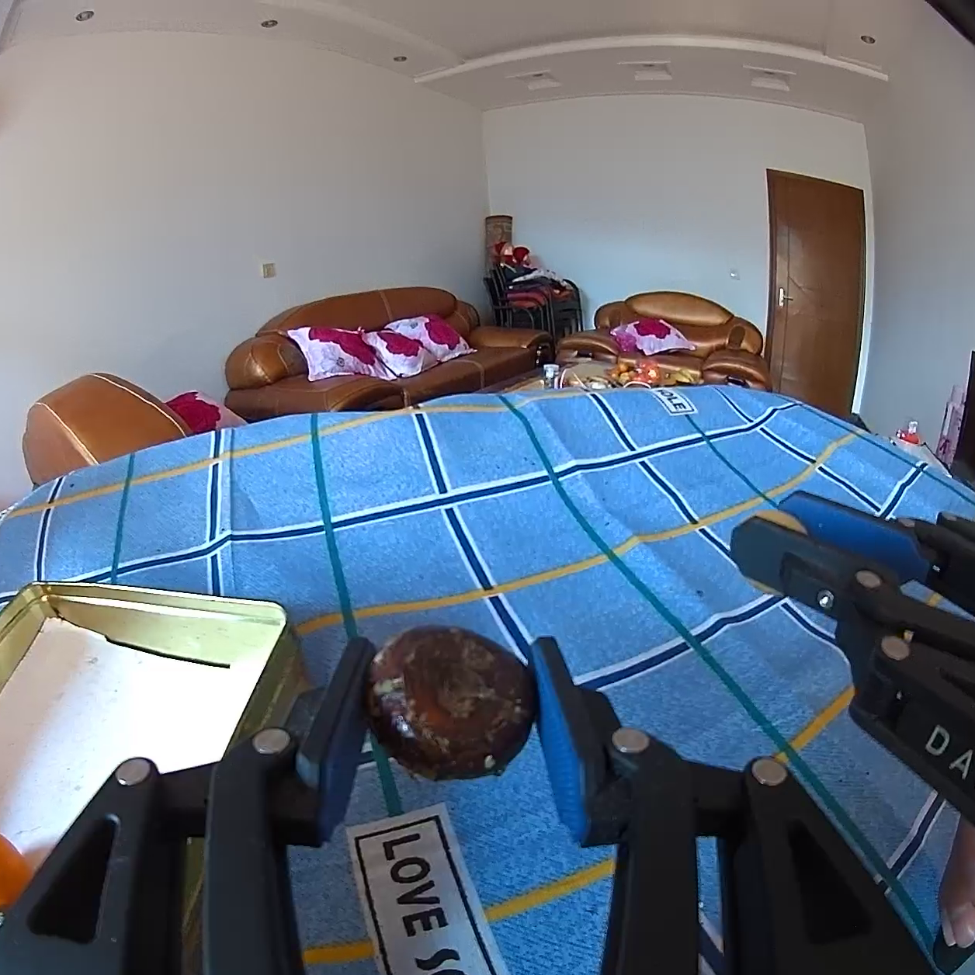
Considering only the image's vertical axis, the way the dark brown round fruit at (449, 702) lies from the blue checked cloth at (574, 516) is down.
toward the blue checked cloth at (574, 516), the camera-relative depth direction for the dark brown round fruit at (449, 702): farther
